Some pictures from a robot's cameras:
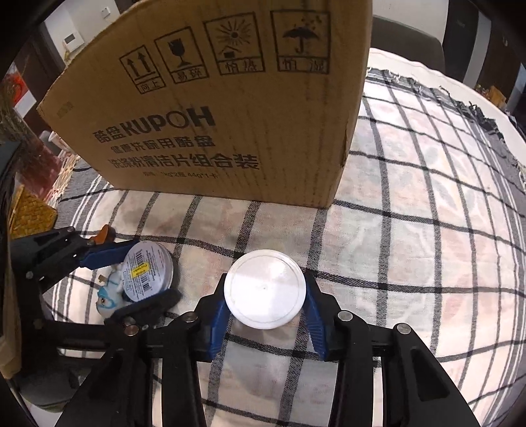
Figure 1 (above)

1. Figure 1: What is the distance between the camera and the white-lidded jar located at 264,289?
9 cm
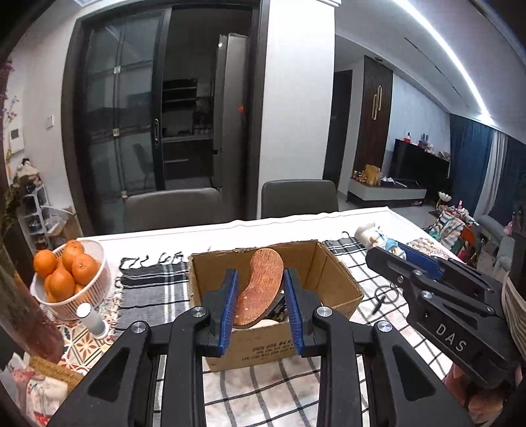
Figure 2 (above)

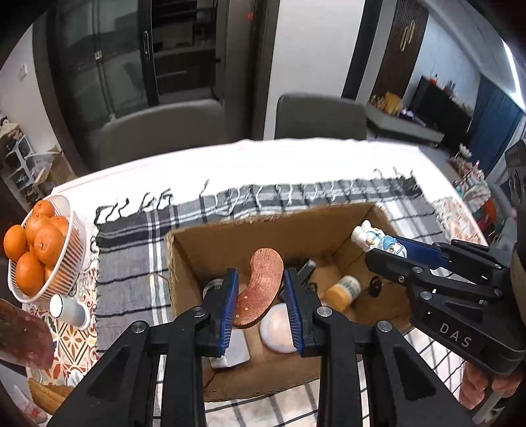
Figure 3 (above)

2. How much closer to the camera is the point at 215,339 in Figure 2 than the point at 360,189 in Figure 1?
8 cm
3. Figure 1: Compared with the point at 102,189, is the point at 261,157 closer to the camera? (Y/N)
Y
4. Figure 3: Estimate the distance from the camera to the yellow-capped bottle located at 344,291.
25 cm
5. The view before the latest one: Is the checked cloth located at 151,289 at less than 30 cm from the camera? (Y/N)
N
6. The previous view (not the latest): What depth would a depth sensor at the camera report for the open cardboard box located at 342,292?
30 cm
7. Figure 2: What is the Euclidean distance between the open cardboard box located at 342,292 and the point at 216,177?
157 cm
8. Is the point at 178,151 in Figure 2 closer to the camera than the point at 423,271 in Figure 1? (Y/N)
N
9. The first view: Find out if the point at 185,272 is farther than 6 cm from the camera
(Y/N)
Y
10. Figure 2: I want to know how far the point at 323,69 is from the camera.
122 cm
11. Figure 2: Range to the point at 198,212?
68 cm
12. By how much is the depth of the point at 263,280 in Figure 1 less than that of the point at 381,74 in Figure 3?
159 cm
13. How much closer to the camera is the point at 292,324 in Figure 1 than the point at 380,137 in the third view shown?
197 cm
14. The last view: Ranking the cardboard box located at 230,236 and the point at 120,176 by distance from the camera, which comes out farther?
the point at 120,176
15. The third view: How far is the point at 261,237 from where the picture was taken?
21 cm
